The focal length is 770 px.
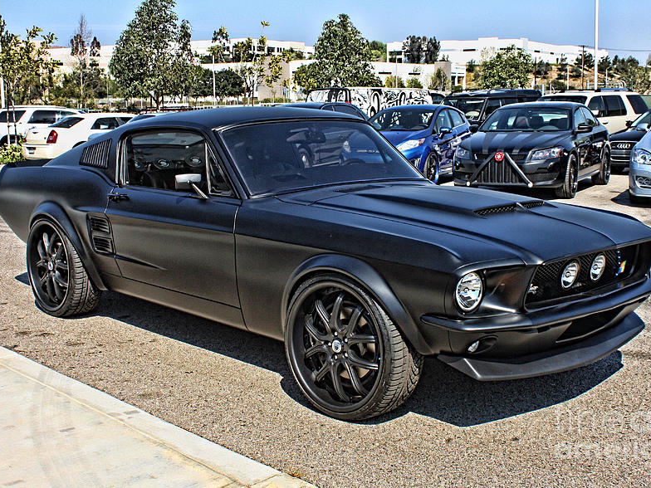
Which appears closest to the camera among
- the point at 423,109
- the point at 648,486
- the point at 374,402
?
the point at 648,486

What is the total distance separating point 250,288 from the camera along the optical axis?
438cm

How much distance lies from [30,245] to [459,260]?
13.2 ft

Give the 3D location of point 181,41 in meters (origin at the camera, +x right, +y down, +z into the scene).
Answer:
(-11.81, -16.57, 63.04)

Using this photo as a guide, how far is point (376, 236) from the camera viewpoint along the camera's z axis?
12.5ft

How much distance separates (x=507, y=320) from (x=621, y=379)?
1.34 m

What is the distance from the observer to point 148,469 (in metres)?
3.29

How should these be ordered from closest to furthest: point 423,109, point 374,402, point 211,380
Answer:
point 374,402 → point 211,380 → point 423,109

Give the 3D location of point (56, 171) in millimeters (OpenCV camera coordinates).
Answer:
(-2112, -571, 6058)

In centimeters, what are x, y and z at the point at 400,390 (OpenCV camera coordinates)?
(37, 71, 374)

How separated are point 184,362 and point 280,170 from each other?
139 cm

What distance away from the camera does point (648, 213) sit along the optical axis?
11067mm

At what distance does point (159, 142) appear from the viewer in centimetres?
539

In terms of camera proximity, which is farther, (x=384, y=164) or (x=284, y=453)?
(x=384, y=164)

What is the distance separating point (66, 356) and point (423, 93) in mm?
28042

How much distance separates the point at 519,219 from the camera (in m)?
4.19

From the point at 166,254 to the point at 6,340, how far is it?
151 cm

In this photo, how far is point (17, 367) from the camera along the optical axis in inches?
184

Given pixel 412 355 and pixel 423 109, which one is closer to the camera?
pixel 412 355

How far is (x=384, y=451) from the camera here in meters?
3.61

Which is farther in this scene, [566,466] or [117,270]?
[117,270]

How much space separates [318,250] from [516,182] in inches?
360

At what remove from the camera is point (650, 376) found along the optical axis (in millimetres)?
4495
